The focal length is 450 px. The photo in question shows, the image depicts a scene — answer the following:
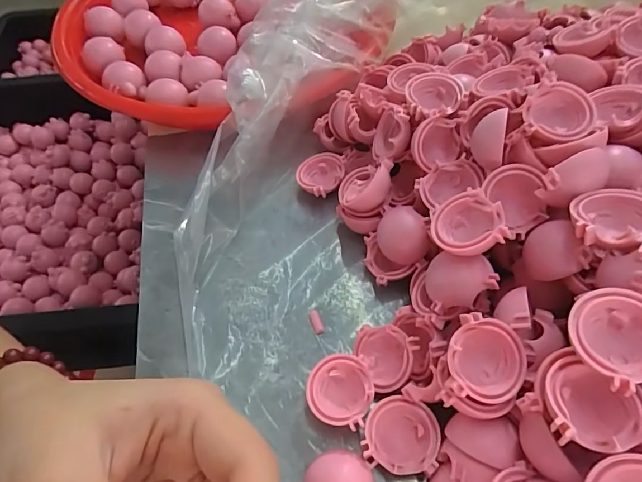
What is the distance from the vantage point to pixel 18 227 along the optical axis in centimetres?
55.1

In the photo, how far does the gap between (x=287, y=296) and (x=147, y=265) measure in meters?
0.081

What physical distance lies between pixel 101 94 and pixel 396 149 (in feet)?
0.629

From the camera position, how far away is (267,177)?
0.280 metres

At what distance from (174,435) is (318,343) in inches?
3.50

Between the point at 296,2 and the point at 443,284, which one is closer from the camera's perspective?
the point at 443,284

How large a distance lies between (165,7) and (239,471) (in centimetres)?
38.4

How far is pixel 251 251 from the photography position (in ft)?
0.844

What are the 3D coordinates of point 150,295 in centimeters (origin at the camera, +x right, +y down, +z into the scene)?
(-9.1, 2.9, 24.0)

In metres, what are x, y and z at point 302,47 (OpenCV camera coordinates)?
(-0.011, -0.120, 0.274)

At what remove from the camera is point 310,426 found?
203mm

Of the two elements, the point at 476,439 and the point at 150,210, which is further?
the point at 150,210

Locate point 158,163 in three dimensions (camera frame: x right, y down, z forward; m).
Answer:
(-0.107, -0.051, 0.294)

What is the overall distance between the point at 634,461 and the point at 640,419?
0.014m

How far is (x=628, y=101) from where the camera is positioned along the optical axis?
208 mm

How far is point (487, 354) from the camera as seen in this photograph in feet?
0.572

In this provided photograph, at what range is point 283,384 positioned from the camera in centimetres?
21.3

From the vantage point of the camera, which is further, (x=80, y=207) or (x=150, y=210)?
(x=80, y=207)

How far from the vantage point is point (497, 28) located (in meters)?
0.279

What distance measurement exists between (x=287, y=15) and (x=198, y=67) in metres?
0.071

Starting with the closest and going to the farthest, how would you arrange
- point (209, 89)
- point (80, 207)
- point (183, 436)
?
point (183, 436)
point (209, 89)
point (80, 207)

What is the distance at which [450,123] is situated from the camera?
0.747ft

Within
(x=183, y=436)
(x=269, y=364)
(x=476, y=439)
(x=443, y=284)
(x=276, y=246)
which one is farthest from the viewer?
(x=276, y=246)
